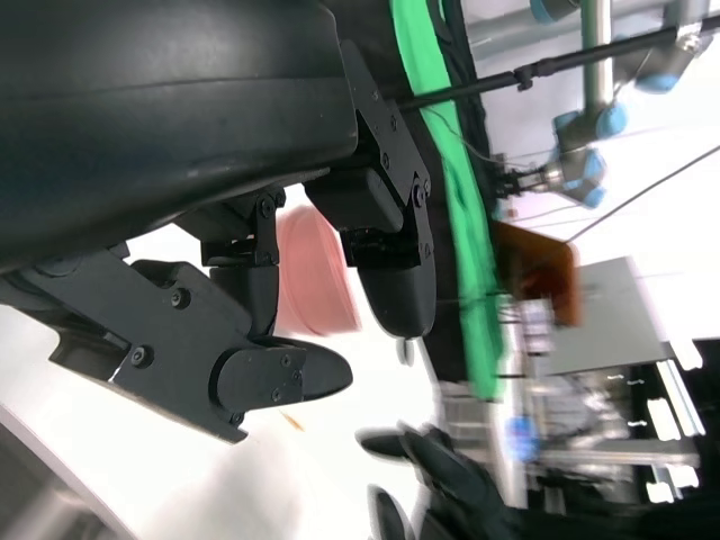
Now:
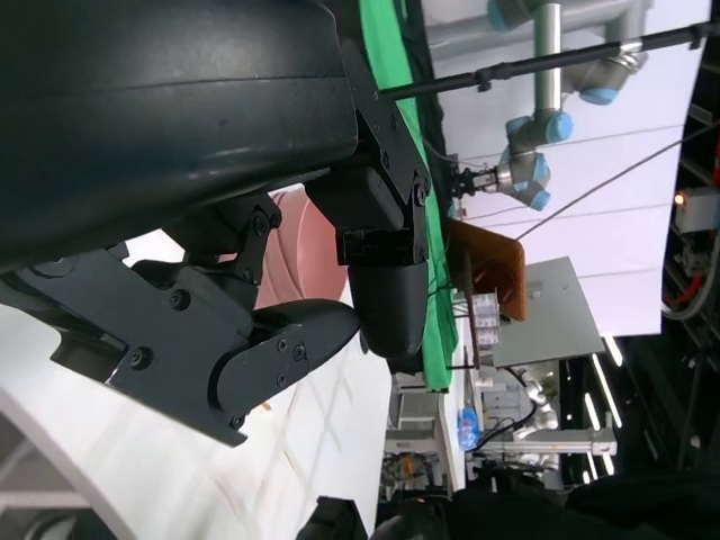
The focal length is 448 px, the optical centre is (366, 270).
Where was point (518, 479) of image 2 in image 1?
[577, 490]
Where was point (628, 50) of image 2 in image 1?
[686, 34]
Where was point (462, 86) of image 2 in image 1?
[502, 85]
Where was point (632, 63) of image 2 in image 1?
[693, 47]
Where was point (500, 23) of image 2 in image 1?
[544, 15]
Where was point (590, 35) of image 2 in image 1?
[645, 20]
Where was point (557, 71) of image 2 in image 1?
[608, 61]
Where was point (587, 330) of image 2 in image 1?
[650, 334]
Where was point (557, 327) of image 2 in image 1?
[616, 333]
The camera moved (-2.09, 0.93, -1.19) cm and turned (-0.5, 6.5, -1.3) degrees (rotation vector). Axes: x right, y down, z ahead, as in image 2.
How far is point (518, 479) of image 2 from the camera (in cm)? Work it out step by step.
In image 1: (577, 490)
Lens distortion: small
With the camera's turn undone = (577, 490) rotated by (0.5, -6.5, 1.3) degrees = (512, 480)
Disparity in x = 512 − 518 = -6 px, too small to triangulate
Depth by eye ≈ 288.9 cm
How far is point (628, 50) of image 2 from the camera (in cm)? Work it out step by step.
In image 1: (686, 34)
Lens distortion: small
With the camera's turn undone = (686, 34) rotated by (0.5, -6.5, 1.3) degrees = (621, 52)
Disparity in x = 621 − 628 = -7 px, too small to triangulate
Depth by eye ≈ 75.9 cm
